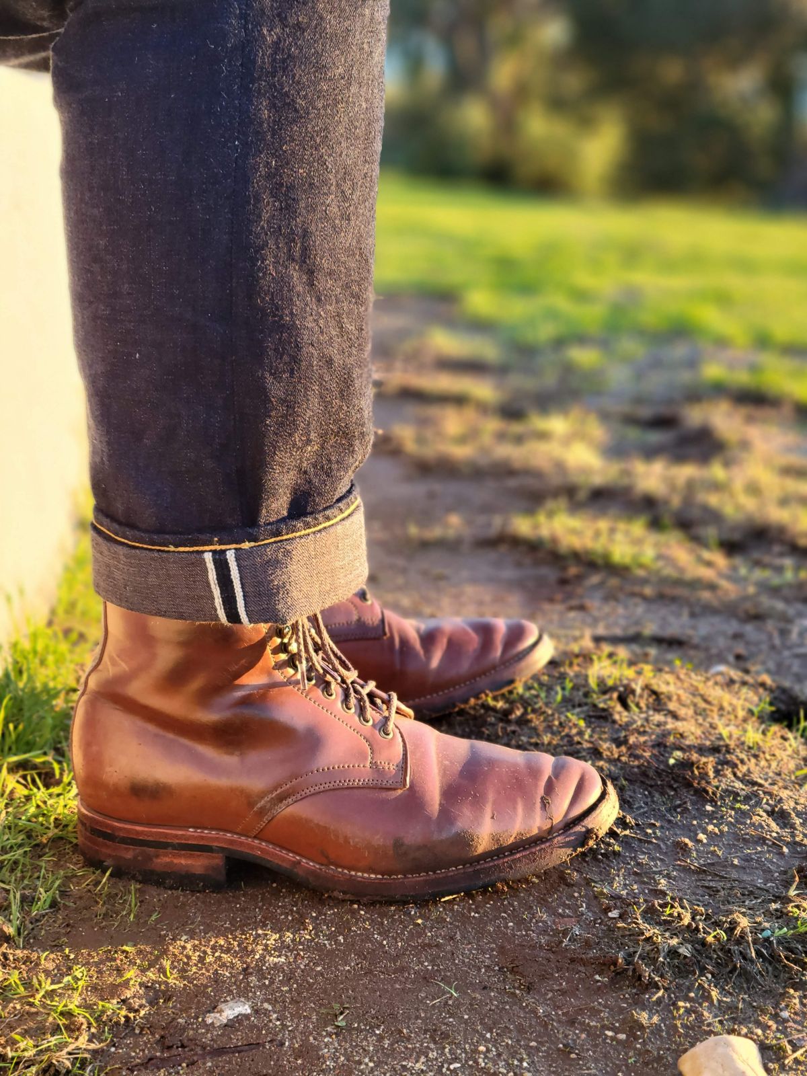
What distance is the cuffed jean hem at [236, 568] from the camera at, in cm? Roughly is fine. 81 centimeters.
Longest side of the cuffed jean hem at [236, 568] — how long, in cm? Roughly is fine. Approximately 15 centimeters.
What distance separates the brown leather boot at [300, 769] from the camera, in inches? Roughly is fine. Maybe 35 inches.
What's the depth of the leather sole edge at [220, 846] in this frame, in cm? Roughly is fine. Depth: 89 centimeters.
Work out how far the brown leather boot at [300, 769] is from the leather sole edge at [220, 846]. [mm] I'd say 67 millimeters.
